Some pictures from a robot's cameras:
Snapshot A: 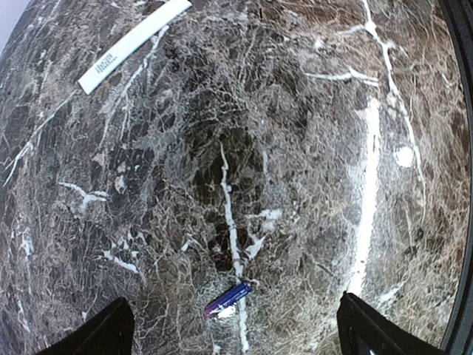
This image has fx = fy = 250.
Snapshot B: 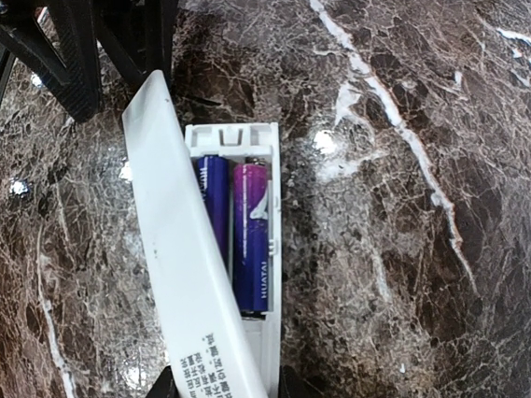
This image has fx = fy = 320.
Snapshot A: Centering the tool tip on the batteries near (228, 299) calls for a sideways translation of 0.2 inches to the left.
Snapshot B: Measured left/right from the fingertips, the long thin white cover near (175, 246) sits 0.6 inches to the left.
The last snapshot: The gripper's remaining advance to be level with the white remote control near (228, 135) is 1.4 inches.
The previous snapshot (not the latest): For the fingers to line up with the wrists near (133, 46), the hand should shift 4.3 inches to the left.
